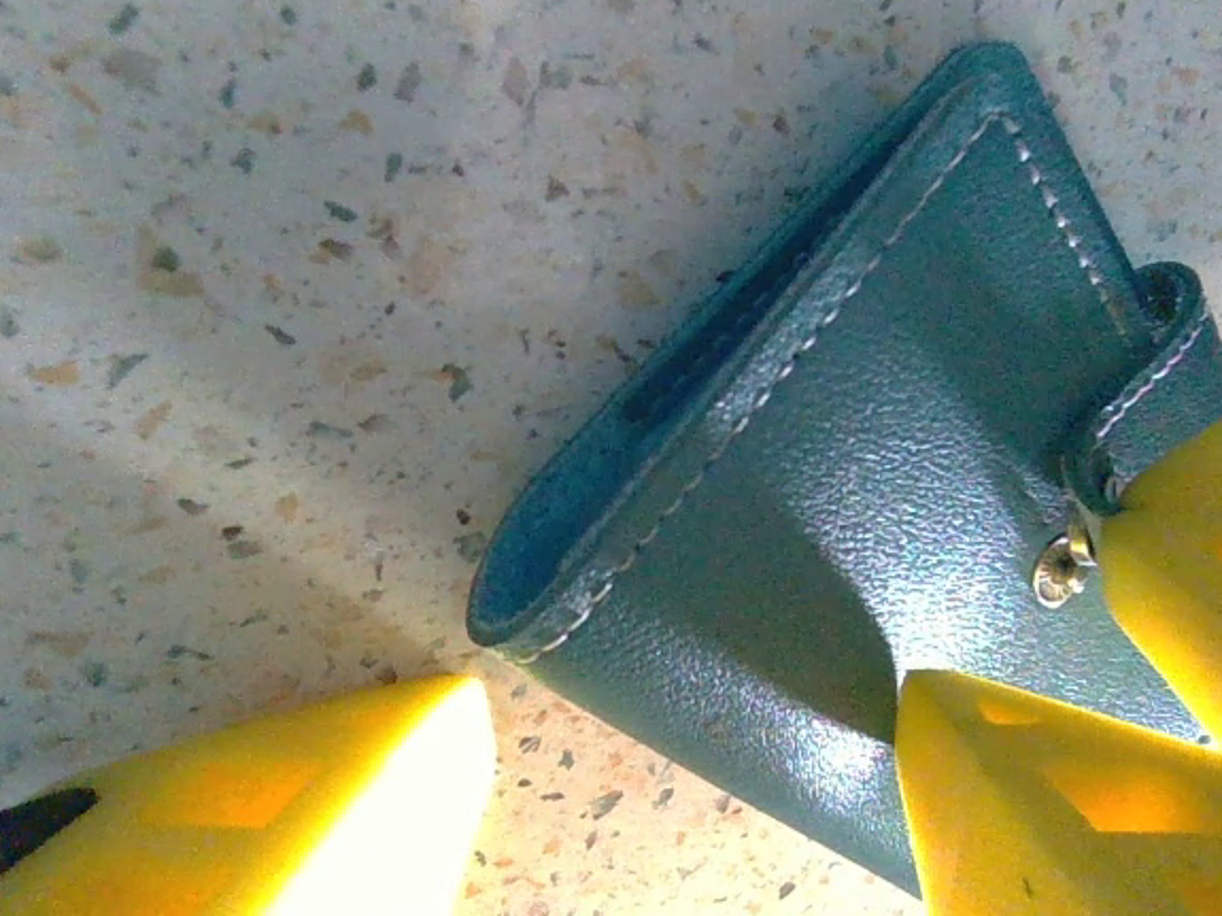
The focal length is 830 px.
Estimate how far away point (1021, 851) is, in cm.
6.0
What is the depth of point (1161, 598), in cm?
7.5
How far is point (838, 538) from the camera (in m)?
0.081
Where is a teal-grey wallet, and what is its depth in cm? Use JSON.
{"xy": [812, 506], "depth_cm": 7.9}
